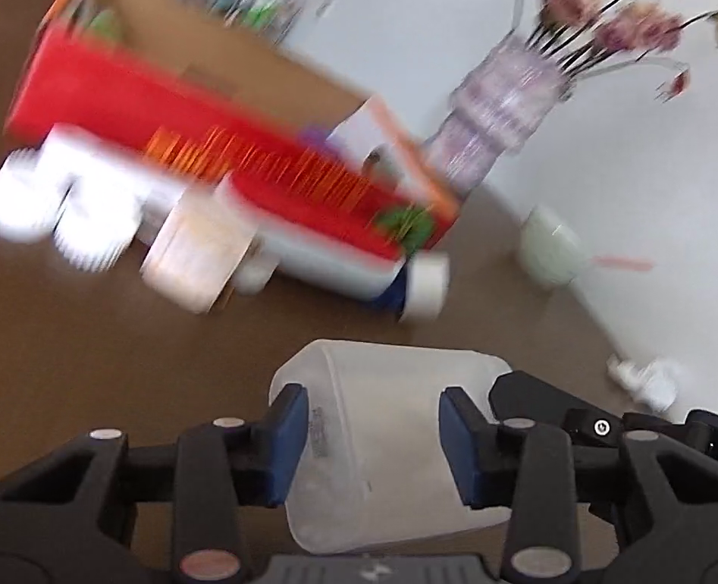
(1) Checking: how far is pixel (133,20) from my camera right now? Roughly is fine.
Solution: 451 millimeters
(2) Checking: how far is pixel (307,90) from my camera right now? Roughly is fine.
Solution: 556 millimeters
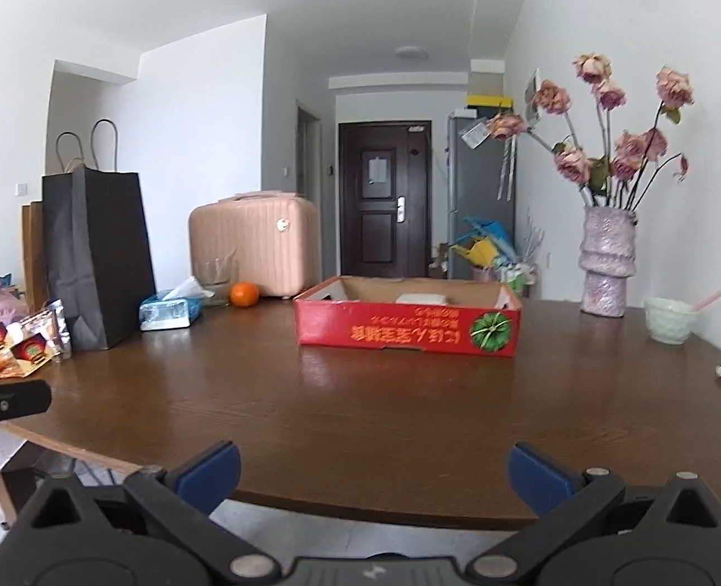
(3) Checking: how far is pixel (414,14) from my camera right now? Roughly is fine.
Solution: 2863 millimeters
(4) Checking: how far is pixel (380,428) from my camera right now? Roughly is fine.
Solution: 370 millimeters
